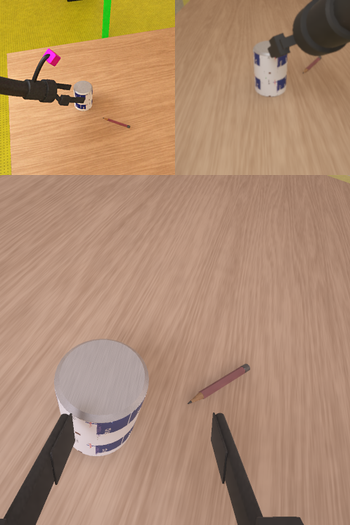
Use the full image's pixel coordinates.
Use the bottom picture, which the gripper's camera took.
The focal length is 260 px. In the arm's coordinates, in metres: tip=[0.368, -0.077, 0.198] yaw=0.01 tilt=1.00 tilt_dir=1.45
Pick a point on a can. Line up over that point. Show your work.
Can: pixel (101, 393)
Going straight down, the gripper lands at: (123, 467)
Offset right in the image ≈ -0.030 m
Offset up in the image ≈ 0.028 m
Image right, in the arm's axes = (cos(yaw), sin(yaw)) = (cos(0.01), sin(0.01)) = (1.000, 0.010)
Image up, in the arm's axes = (-sin(yaw), cos(yaw)) = (-0.010, 1.000)
Move = offset right × image right + offset up × image up = -0.030 × (1.000, 0.010) + 0.028 × (-0.010, 1.000) = (-0.030, 0.028) m
New position = tip + move = (0.368, -0.077) + (-0.030, 0.028) = (0.338, -0.049) m
Distance to move = √((-0.030)² + 0.028²) = 0.041 m
Lined up before moving (within 0.02 m)? 0.041 ≥ 0.02, so no
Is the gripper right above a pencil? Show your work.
Pencil: pixel (221, 383)
Going straight down, the gripper lands at: (123, 467)
Offset right in the image ≈ 0.117 m
Offset up in the image ≈ 0.100 m
Image right, in the arm's axes = (cos(yaw), sin(yaw)) = (cos(0.01), sin(0.01)) = (1.000, 0.010)
Image up, in the arm's axes = (-sin(yaw), cos(yaw)) = (-0.010, 1.000)
Move = offset right × image right + offset up × image up = 0.117 × (1.000, 0.010) + 0.100 × (-0.010, 1.000) = (0.116, 0.101) m
New position = tip + move = (0.368, -0.077) + (0.116, 0.101) = (0.484, 0.024) m
Distance to move = √(0.116² + 0.101²) = 0.154 m
Lined up (within 0.02 m)? 0.154 ≥ 0.02, so no
